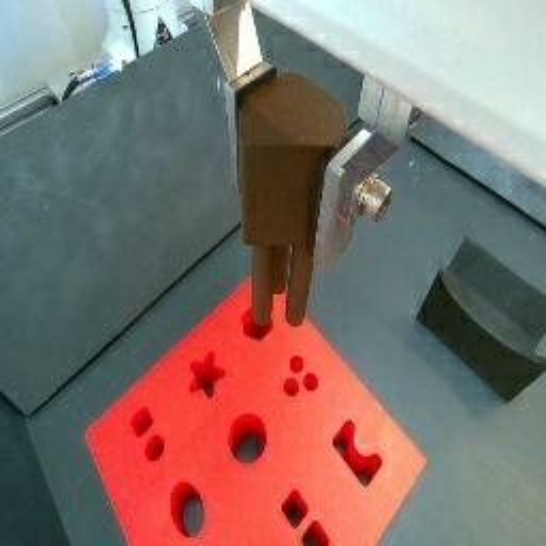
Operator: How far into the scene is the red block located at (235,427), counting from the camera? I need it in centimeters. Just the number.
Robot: 32.9
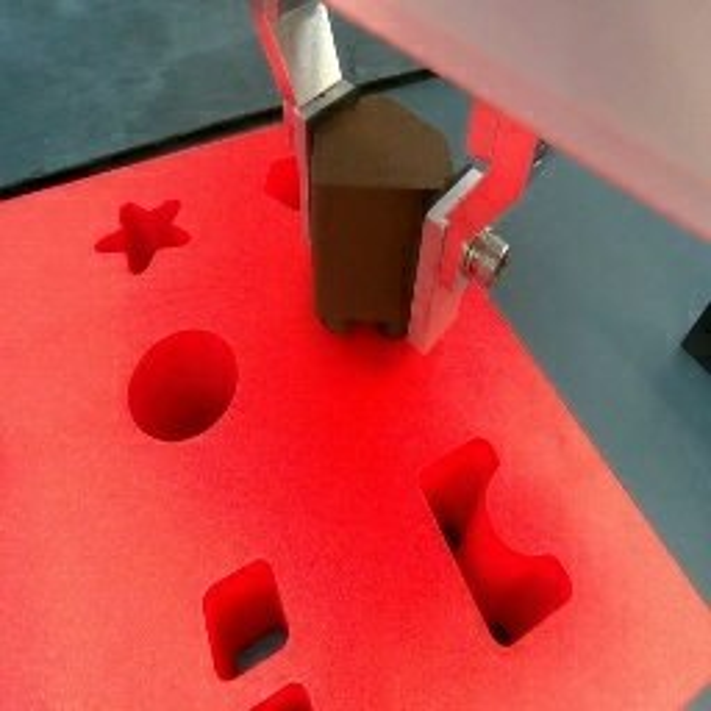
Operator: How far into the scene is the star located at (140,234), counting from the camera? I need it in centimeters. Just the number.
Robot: 19.3
